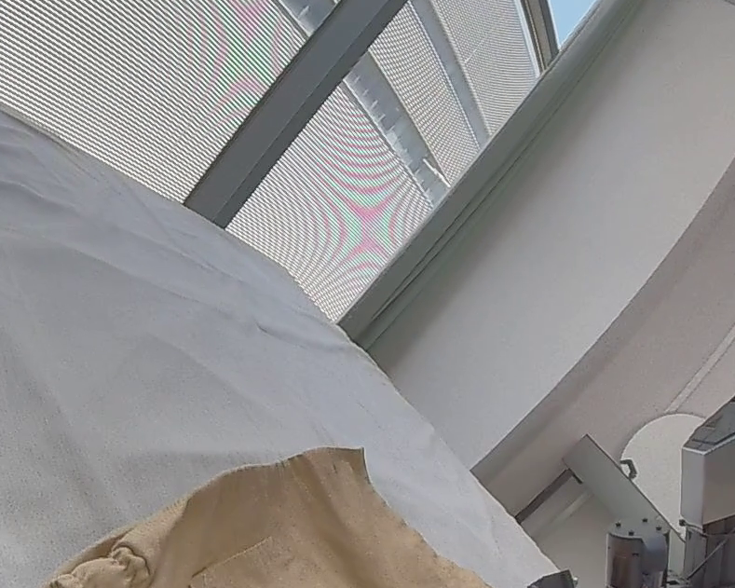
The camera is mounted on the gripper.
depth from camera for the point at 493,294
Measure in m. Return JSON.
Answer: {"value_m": 2.257}
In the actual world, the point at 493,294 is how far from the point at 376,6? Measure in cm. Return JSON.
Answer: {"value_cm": 128.5}
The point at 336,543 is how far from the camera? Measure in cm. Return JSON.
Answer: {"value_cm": 35.3}
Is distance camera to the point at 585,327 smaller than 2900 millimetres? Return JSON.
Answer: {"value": true}
